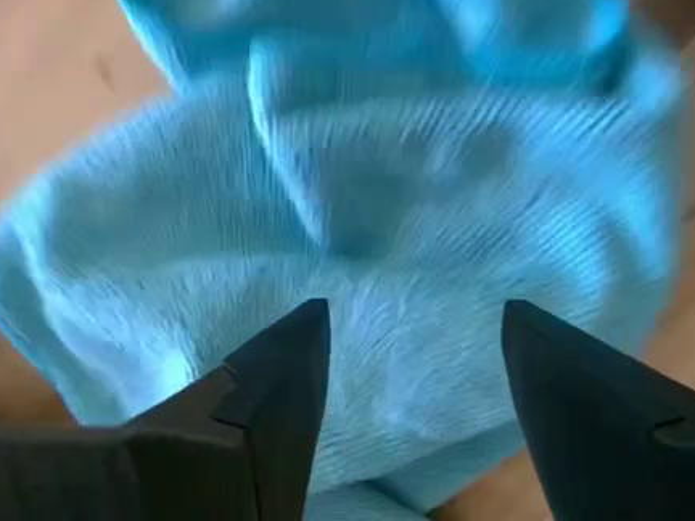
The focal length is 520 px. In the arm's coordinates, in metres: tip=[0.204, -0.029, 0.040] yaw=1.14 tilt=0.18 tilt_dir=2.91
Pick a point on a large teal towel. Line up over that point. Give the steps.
Large teal towel: pixel (401, 159)
Spot straight below the gripper: (420, 300)
Offset right in the picture ≈ -0.005 m
Offset up in the picture ≈ 0.034 m
Picture right, in the arm's axes = (cos(yaw), sin(yaw)) = (cos(1.14), sin(1.14)) = (0.418, 0.909)
Picture up, in the arm's axes = (-sin(yaw), cos(yaw)) = (-0.909, 0.418)
Move = offset right × picture right + offset up × picture up = -0.005 × (0.418, 0.909) + 0.034 × (-0.909, 0.418) = (-0.033, 0.010) m
Target = tip + move = (0.204, -0.029) + (-0.033, 0.010) = (0.171, -0.019) m
Length of the move = √((-0.033)² + 0.010²) = 0.034 m
Lined up to begin with (within 0.02 m)? 0.034 ≥ 0.02, so no
